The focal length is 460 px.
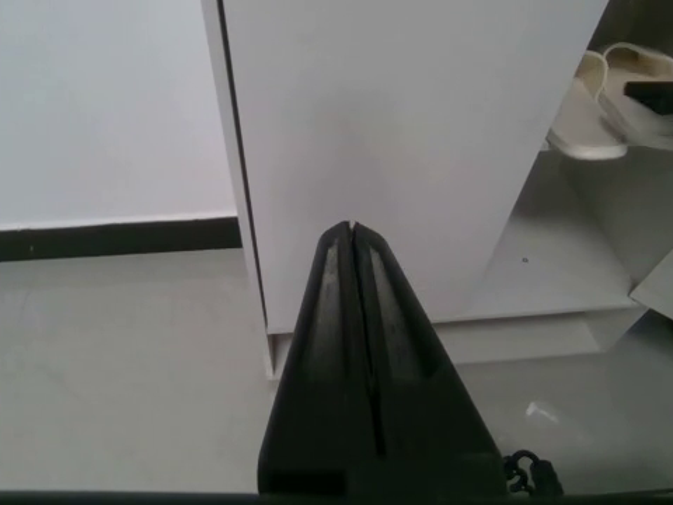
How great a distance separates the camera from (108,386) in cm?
52.0

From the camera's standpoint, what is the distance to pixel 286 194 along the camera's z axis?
1.020 feet

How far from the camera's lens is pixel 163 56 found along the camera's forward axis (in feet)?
1.475

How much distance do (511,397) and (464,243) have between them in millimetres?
268

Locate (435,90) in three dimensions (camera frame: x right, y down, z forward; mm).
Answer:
(56, -94, 269)

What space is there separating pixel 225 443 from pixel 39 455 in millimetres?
199

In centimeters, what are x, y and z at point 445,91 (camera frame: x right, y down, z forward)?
(6.2, -9.4, 27.1)

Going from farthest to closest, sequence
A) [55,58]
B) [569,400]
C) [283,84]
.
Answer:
[569,400], [55,58], [283,84]

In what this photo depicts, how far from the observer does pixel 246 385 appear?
1.747 feet

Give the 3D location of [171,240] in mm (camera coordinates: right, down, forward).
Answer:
(-227, -16, 613)

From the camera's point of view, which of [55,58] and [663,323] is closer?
[55,58]

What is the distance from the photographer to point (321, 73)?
252 millimetres

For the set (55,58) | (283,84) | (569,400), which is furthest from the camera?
(569,400)

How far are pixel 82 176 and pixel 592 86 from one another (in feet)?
1.798

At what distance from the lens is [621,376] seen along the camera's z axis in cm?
57.4

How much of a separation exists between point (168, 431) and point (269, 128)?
38.3 centimetres

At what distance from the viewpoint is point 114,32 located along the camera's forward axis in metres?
0.428

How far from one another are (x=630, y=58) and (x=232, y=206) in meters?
0.455

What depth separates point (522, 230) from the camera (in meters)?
0.535

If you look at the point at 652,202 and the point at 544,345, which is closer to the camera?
the point at 652,202

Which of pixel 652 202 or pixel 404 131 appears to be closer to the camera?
pixel 404 131

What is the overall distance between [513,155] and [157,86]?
36.2 centimetres

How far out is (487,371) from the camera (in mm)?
568
